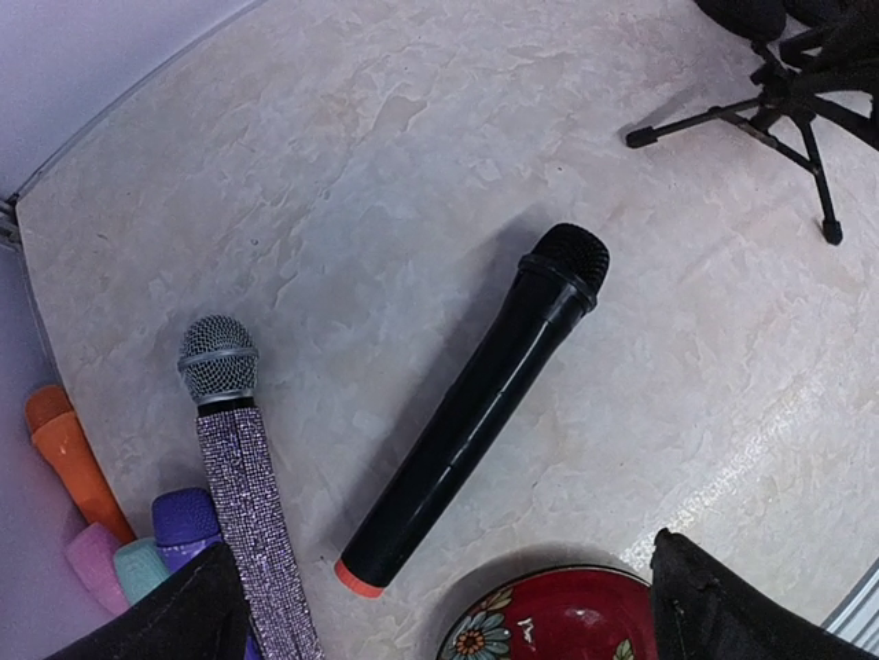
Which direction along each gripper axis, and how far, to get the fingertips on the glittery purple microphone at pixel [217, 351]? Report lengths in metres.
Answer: The gripper should go 0.125 m to the left, 0.033 m down and 0.159 m forward.
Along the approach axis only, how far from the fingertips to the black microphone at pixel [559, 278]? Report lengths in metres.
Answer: About 0.172 m.
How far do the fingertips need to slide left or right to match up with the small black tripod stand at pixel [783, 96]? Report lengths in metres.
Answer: From here, 0.221 m to the right.
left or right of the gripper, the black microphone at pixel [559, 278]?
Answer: Going by the photo, right.
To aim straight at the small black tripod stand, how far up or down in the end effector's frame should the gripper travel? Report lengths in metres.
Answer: 0.120 m up relative to the gripper axis.
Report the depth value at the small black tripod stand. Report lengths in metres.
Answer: Somewhere near 0.233 m.
